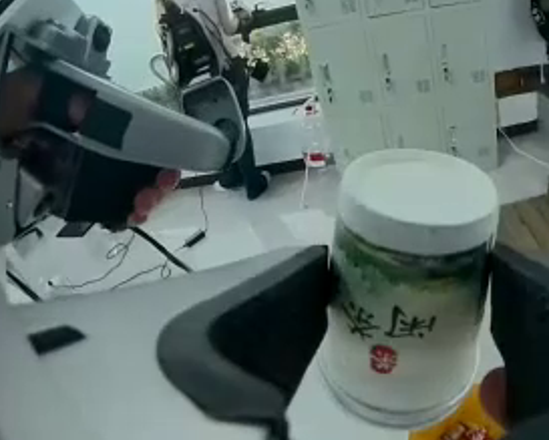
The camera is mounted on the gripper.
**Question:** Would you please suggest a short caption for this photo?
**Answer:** Gripper holding an upside-down cup

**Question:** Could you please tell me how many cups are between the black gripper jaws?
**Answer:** There is one cup between the gripper jaws.

**Question:** Pick the nearer of the point at [385, 123] and the white paper cup located at [409, 284].
**Answer:** white paper cup located at [409, 284]

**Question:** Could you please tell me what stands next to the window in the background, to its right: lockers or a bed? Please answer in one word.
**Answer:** Lockers

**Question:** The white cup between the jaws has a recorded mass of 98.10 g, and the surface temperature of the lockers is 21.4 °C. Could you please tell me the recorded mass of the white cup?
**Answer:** The recorded mass of the white cup is 98.10 g.

